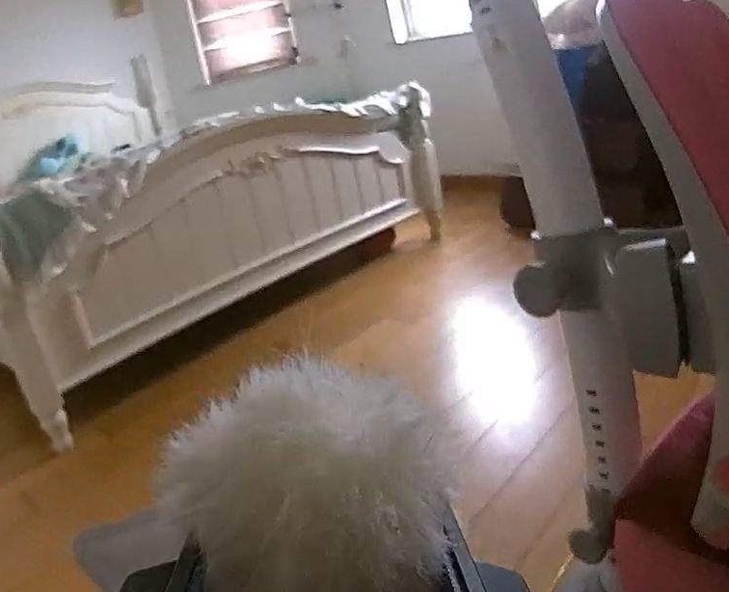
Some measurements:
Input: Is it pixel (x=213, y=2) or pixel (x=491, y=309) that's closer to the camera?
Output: The nearer one is pixel (x=491, y=309).
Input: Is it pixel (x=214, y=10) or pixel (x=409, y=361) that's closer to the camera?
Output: The nearer one is pixel (x=409, y=361).
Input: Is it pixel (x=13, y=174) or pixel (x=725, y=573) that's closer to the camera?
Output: The nearer one is pixel (x=725, y=573).
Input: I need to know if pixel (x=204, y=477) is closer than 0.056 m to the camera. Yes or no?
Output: no
